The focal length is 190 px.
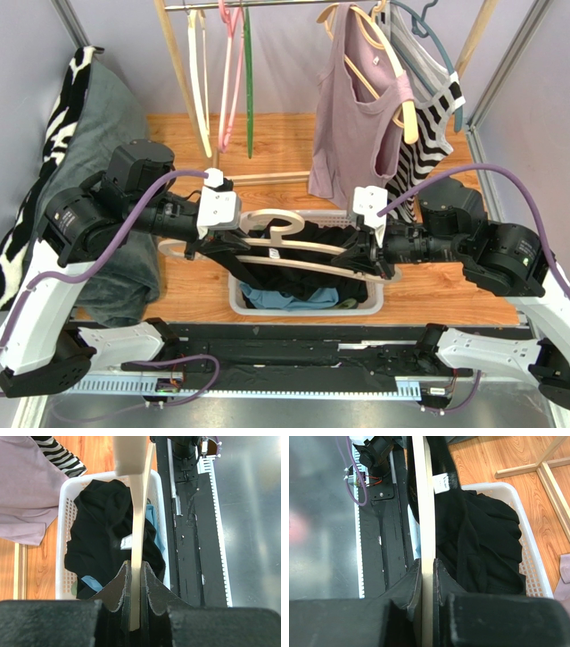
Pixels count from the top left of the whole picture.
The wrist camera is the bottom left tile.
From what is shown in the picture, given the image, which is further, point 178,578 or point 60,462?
point 60,462

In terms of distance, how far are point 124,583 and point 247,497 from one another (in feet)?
1.832

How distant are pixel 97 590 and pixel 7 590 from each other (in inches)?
14.33

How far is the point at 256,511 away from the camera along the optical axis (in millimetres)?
526

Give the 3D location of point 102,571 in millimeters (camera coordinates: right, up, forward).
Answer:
(-69, -55, 347)

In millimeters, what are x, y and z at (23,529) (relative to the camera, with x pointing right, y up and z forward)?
(-342, 36, 543)

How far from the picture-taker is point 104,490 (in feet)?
1.370

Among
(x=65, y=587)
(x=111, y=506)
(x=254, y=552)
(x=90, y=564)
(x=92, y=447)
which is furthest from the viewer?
(x=92, y=447)

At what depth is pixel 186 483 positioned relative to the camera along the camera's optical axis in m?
0.569

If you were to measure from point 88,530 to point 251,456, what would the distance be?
20.83 inches

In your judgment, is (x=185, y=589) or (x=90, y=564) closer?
(x=90, y=564)

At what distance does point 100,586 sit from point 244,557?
382mm

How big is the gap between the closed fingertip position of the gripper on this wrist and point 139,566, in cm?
2.5

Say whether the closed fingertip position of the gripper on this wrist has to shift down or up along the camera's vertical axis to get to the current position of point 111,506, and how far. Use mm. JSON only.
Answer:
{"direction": "up", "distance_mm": 90}

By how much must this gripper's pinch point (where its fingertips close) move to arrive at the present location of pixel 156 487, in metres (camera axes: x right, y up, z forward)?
(0.042, 0.153, 0.321)

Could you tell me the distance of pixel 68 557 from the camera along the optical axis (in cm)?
36.9

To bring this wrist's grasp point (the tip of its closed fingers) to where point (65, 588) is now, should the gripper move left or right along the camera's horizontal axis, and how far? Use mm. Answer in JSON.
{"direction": "left", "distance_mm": 177}

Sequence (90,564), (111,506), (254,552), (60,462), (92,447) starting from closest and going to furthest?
(90,564) < (111,506) < (254,552) < (60,462) < (92,447)

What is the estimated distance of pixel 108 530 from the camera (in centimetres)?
35.5

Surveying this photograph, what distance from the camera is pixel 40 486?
1.494 ft

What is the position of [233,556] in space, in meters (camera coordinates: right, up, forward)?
(0.249, -0.042, 0.507)

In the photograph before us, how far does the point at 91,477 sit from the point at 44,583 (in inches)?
13.29

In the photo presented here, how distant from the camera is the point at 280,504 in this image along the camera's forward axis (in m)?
0.523

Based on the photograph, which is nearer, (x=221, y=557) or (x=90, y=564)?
(x=90, y=564)

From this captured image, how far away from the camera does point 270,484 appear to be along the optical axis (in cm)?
53.9

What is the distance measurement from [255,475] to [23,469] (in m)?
0.603

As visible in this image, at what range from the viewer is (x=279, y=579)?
481 mm
